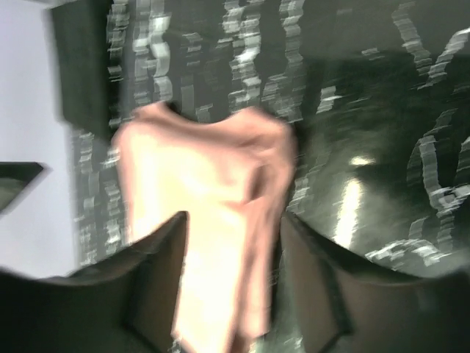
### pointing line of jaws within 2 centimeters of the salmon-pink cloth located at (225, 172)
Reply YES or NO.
NO

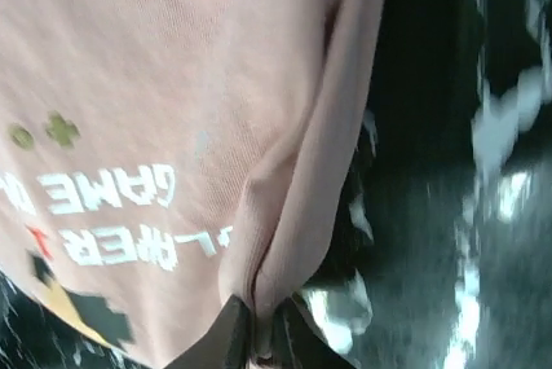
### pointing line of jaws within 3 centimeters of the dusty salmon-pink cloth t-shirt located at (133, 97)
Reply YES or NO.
NO

